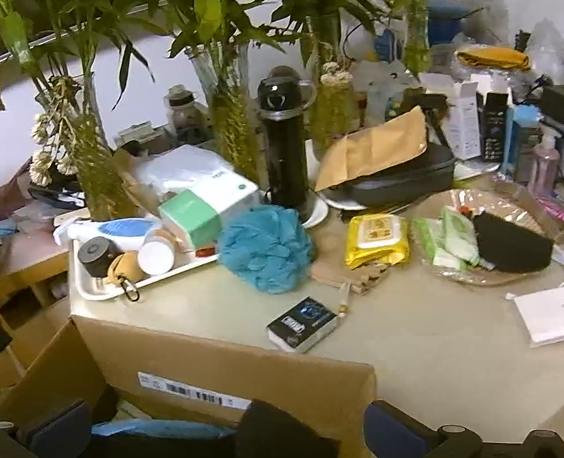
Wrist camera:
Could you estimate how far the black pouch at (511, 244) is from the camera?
53 centimeters
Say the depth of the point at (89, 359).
34 centimeters
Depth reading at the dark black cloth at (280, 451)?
27 centimeters
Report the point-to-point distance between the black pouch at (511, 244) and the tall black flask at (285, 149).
36 centimeters
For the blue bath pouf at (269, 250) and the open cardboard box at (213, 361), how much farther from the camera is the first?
24 centimeters
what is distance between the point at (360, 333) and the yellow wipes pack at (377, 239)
14 centimeters
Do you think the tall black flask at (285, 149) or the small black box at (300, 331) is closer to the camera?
The small black box
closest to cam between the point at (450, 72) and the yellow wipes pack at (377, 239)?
The yellow wipes pack at (377, 239)
